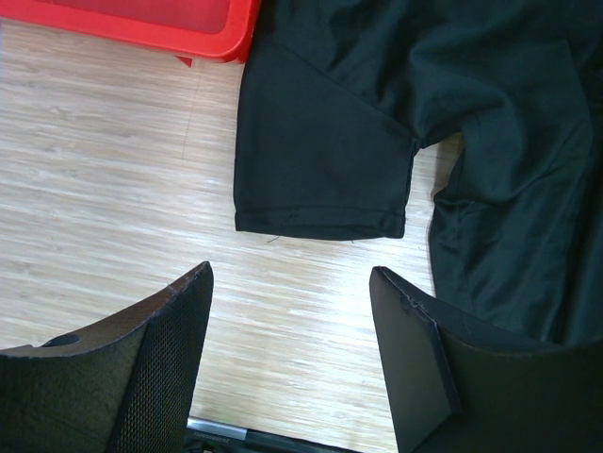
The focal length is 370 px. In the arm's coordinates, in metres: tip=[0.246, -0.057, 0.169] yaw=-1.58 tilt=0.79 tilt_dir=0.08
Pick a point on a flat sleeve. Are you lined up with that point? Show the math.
Flat sleeve: pixel (320, 170)
Spot straight below the gripper: (312, 233)
Offset right in the picture ≈ 0.007 m
Offset up in the picture ≈ 0.050 m
Picture right, in the arm's axes = (cos(yaw), sin(yaw)) = (cos(-1.58), sin(-1.58)) = (-0.009, -1.000)
Picture up, in the arm's axes = (-sin(yaw), cos(yaw)) = (1.000, -0.009)
Move = offset right × picture right + offset up × picture up = 0.007 × (-0.009, -1.000) + 0.050 × (1.000, -0.009) = (0.050, -0.007) m
Target = tip + move = (0.246, -0.057) + (0.050, -0.007) = (0.296, -0.064) m
Distance to move = √(0.050² + (-0.007)²) = 0.050 m
Lined up (within 0.02 m)? 0.050 ≥ 0.02, so no
